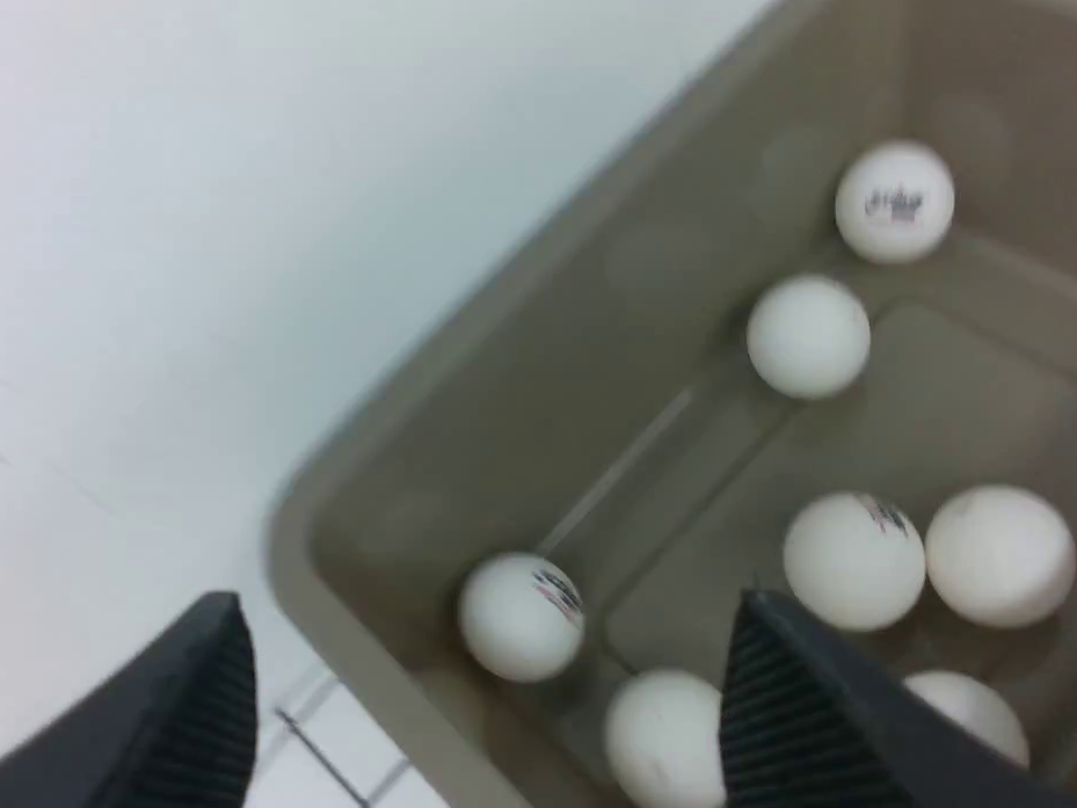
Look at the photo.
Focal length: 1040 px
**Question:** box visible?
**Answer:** yes

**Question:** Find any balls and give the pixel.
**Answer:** (808, 336)

